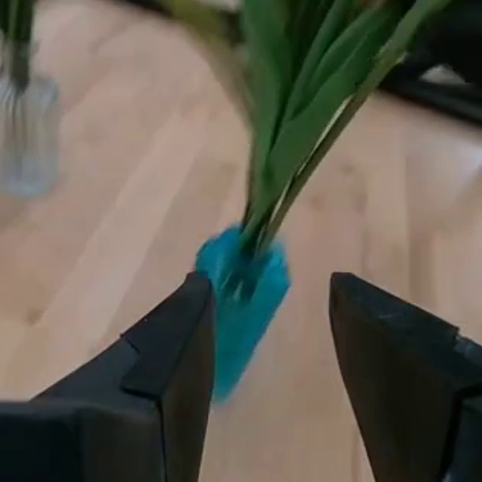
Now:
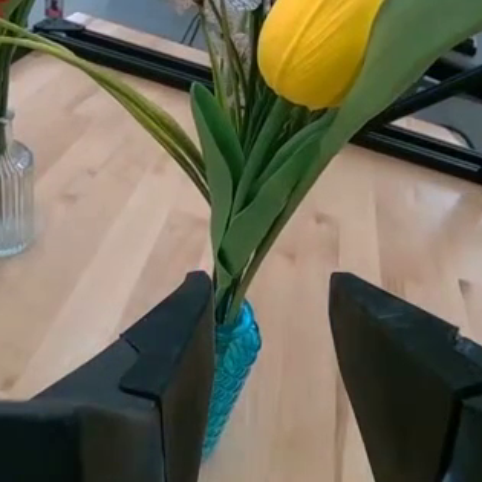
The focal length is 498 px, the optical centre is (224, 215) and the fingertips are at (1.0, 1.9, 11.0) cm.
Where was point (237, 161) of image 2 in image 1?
[287, 64]
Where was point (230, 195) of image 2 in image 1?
[277, 105]
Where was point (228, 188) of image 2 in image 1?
[275, 99]
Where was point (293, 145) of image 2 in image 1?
[352, 39]
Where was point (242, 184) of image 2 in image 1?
[298, 85]
